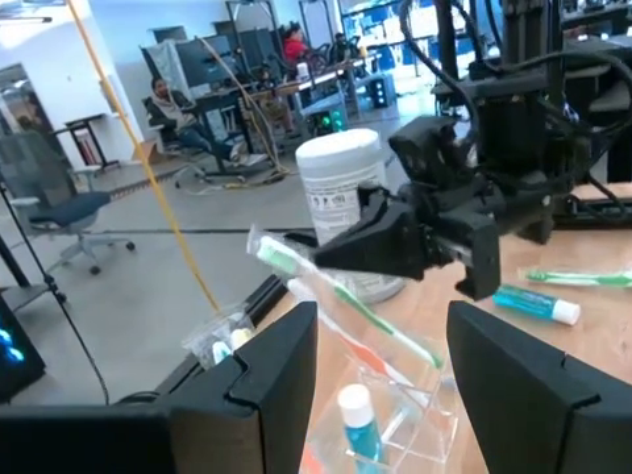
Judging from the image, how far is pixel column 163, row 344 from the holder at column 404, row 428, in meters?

Roughly 2.04 m

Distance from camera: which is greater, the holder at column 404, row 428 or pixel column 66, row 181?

Pixel column 66, row 181

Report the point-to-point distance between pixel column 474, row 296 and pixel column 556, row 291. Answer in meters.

Roughly 0.29 m

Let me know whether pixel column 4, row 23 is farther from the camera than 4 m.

Yes

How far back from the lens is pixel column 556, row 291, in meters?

Roughly 0.49 m

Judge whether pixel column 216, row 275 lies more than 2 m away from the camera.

Yes

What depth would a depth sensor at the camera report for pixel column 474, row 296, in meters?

Roughly 0.26 m

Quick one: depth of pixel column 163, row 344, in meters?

Roughly 2.19 m

